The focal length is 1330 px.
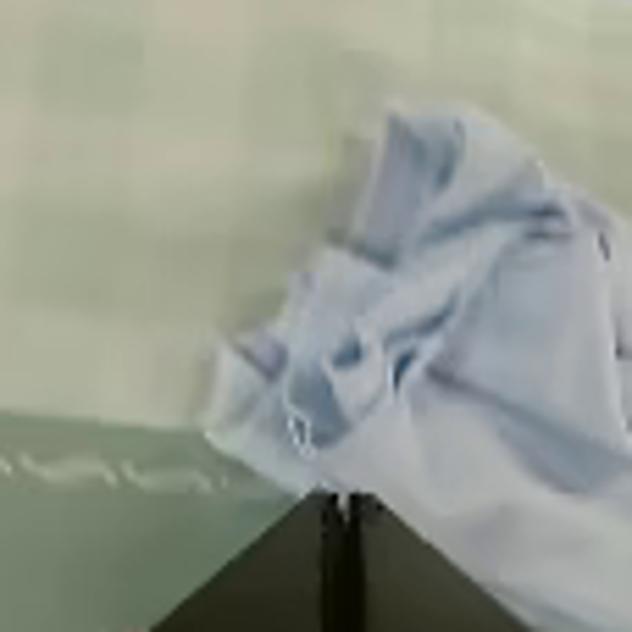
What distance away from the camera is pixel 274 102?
0.522 meters

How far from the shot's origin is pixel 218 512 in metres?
0.469

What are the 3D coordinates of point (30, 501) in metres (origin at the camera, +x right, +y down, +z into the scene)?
(-0.095, 0.062, 0.446)

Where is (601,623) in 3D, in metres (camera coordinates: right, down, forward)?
(0.111, 0.120, 0.513)

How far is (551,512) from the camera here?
51.8cm

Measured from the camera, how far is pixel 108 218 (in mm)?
485

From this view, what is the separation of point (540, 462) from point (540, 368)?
3.9 centimetres

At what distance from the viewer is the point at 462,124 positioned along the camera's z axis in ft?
1.805

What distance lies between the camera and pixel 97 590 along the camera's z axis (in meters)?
0.446

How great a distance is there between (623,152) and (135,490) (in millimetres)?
263

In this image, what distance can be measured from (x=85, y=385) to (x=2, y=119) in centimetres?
10.1

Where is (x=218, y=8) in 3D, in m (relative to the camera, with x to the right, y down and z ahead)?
(-0.038, -0.120, 0.524)

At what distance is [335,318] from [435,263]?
5.1cm

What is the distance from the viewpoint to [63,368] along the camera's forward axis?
1.520 ft

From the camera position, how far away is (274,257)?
50.4 centimetres

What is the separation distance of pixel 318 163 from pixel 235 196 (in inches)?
1.51

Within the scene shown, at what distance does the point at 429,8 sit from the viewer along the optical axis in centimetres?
55.9

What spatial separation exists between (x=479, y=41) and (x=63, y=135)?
7.27 inches
